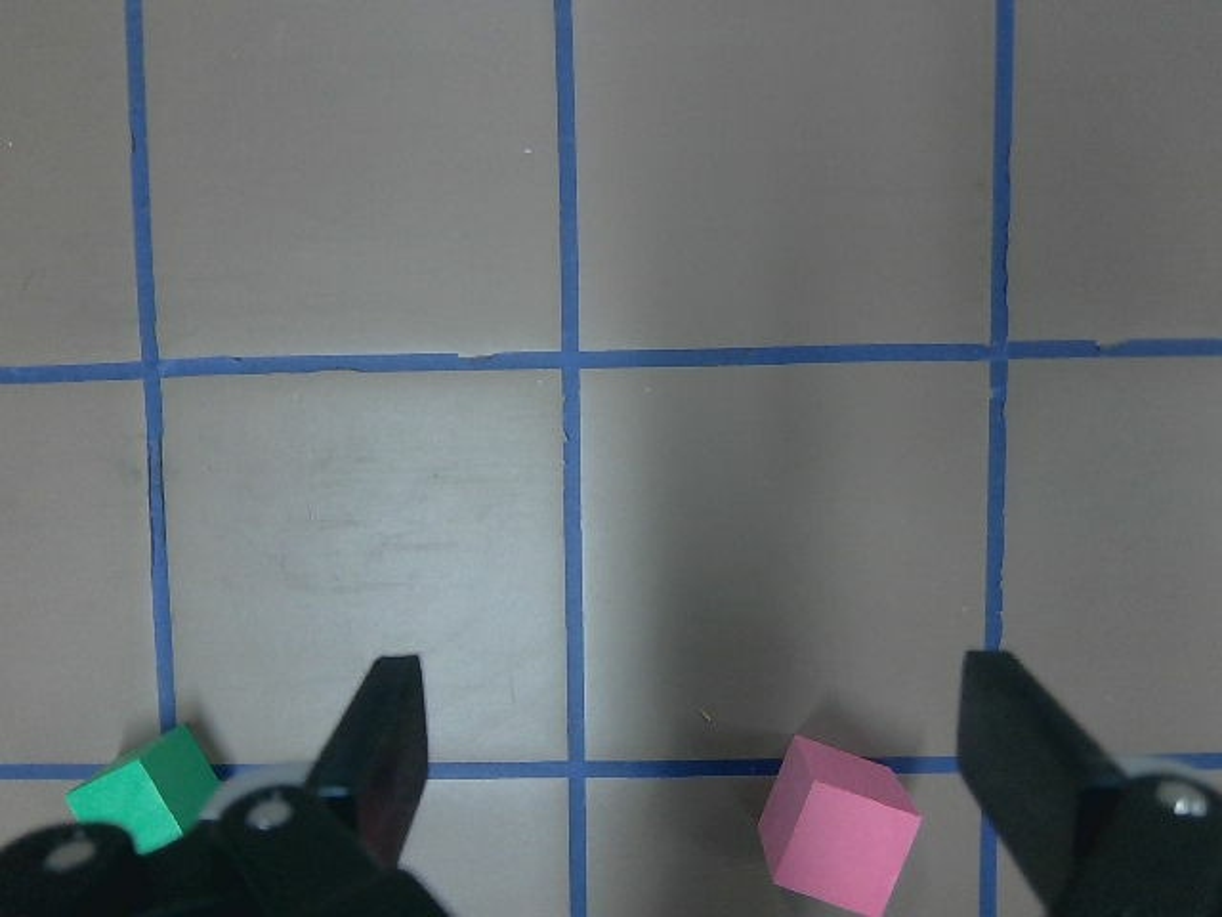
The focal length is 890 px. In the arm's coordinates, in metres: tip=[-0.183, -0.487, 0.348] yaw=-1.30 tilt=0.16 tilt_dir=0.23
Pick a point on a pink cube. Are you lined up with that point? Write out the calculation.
Pink cube: at (837, 826)
Where the gripper would land: (658, 493)
Gap right in the image ≈ 0.089 m
Gap up in the image ≈ -0.168 m
Image right, in the arm's axes = (cos(yaw), sin(yaw)) = (cos(-1.30), sin(-1.30)) = (0.267, -0.964)
Image up, in the arm's axes = (-sin(yaw), cos(yaw)) = (0.964, 0.267)
Move = gap right × image right + gap up × image up = 0.089 × (0.267, -0.964) + (-0.168) × (0.964, 0.267) = (-0.138, -0.131) m
New position = tip + move = (-0.183, -0.487) + (-0.138, -0.131) = (-0.321, -0.618) m
Length of the move = √((-0.138)² + (-0.131)²) = 0.190 m
Lined up (within 0.02 m)? 0.190 ≥ 0.02, so no
